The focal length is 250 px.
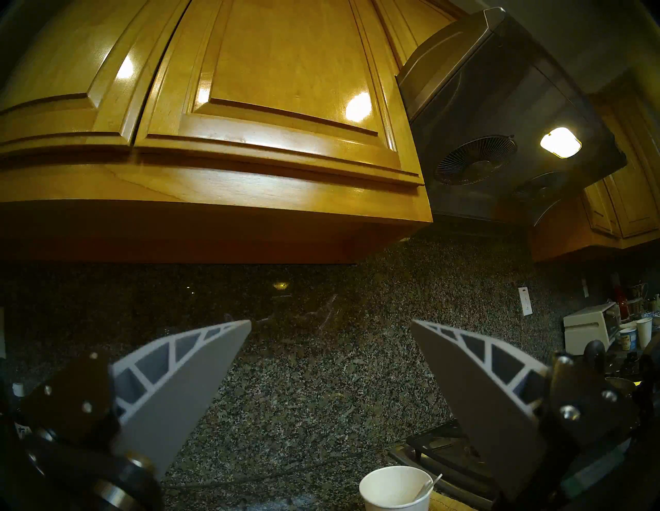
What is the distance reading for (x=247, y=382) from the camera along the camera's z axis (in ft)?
1.600

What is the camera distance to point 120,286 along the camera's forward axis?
17.43 inches

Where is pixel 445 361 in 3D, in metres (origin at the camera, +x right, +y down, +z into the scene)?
(0.041, 0.037, 0.084)

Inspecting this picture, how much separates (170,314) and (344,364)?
393 millimetres

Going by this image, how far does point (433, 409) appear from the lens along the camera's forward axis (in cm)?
62.8

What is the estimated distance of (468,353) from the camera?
73 millimetres

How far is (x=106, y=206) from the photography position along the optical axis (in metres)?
0.244

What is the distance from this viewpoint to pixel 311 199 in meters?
0.334

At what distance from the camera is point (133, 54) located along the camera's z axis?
263mm

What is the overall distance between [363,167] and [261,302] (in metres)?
0.354

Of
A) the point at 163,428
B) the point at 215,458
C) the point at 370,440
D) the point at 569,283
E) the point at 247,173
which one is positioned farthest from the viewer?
the point at 569,283

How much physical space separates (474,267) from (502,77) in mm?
619

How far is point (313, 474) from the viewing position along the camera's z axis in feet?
1.501

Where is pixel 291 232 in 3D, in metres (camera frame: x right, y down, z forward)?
(-0.063, -0.041, 0.424)

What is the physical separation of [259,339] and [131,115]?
446 millimetres

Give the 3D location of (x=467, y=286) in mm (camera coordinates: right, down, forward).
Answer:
(456, 101, 796)

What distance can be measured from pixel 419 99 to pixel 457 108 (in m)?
0.076

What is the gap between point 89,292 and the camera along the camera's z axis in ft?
1.360

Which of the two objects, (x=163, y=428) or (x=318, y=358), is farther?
(x=318, y=358)

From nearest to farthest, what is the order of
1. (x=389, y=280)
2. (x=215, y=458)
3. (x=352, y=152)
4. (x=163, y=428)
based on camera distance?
(x=163, y=428) → (x=352, y=152) → (x=215, y=458) → (x=389, y=280)

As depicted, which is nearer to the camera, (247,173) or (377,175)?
(247,173)

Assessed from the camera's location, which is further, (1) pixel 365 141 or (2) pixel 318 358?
(2) pixel 318 358

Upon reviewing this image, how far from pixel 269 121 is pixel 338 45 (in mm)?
253
